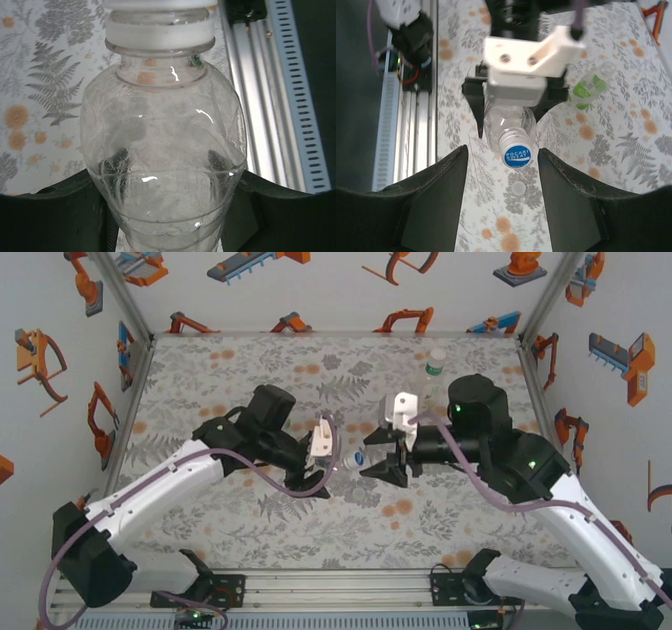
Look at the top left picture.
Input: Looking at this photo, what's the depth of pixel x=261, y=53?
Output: About 0.363 m from the camera.
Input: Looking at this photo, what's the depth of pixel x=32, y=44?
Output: About 0.362 m from the camera.
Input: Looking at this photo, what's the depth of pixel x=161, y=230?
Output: About 0.075 m from the camera.
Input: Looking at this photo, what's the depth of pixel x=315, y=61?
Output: About 0.361 m from the camera.
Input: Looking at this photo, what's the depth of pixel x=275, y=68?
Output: About 0.359 m from the camera.
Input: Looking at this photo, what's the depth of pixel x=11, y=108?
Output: About 0.345 m from the camera.
